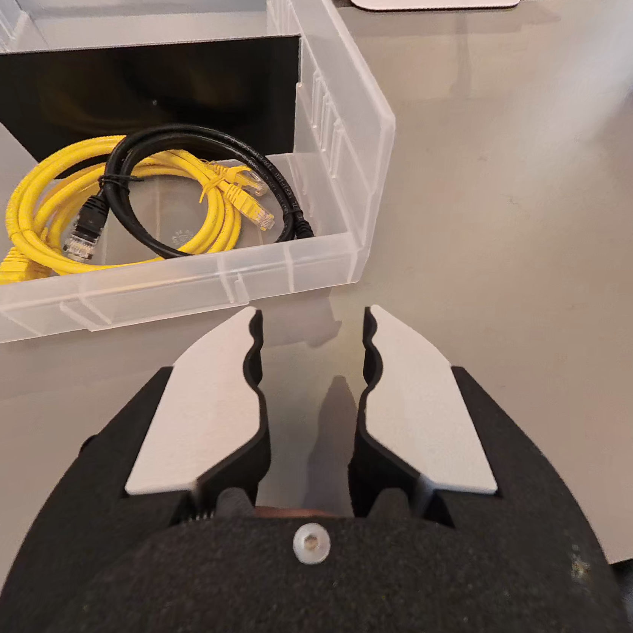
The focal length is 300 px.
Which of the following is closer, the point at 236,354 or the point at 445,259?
the point at 236,354

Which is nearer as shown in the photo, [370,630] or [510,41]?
[370,630]

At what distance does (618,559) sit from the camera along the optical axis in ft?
0.437

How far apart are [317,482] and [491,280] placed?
16.9 cm

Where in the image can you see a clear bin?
(228, 283)

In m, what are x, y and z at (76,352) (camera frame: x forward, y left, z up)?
(0.173, 0.137, -0.021)

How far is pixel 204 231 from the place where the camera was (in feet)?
0.614

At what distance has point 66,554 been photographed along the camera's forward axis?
0.161ft

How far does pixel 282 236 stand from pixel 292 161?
0.325ft

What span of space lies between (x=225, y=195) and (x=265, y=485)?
0.588 feet

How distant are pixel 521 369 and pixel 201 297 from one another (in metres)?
0.182

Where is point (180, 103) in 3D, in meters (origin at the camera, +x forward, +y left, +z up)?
(0.210, 0.091, 0.141)

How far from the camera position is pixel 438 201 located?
24.2 cm

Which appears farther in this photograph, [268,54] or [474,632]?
[268,54]

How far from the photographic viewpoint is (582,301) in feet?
0.659

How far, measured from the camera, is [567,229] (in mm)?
232

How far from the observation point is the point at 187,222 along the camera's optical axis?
22.0 centimetres

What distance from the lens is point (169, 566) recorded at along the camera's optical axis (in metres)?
0.044
